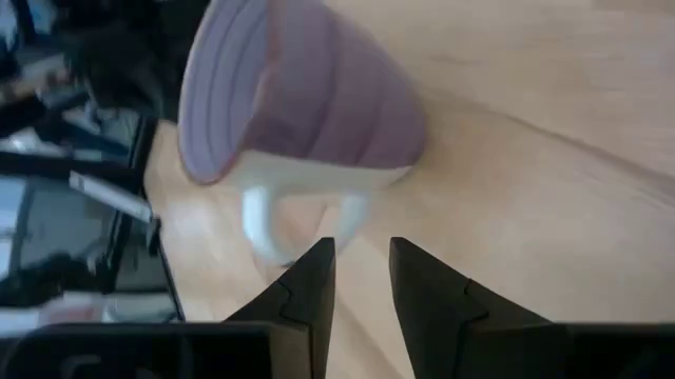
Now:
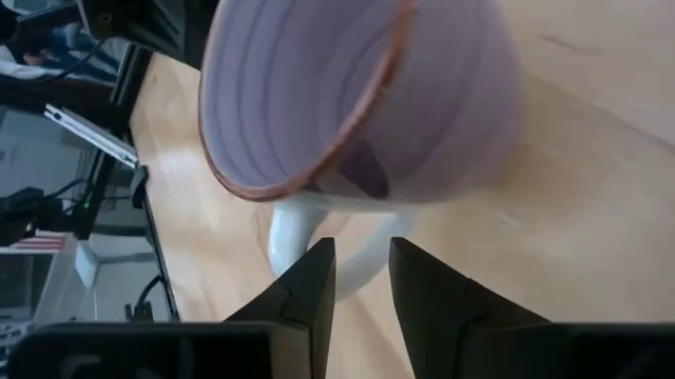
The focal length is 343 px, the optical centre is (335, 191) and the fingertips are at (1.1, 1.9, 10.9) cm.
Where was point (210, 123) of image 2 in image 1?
[185, 136]
